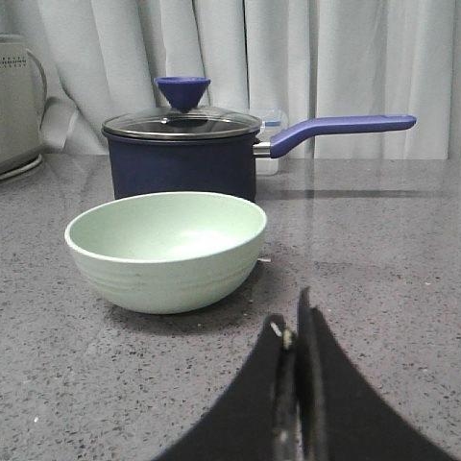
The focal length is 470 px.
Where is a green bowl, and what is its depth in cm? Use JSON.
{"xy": [166, 252], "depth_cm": 38.4}
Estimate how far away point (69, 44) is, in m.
0.731
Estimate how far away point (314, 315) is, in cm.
11.2
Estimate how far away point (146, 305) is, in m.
0.288
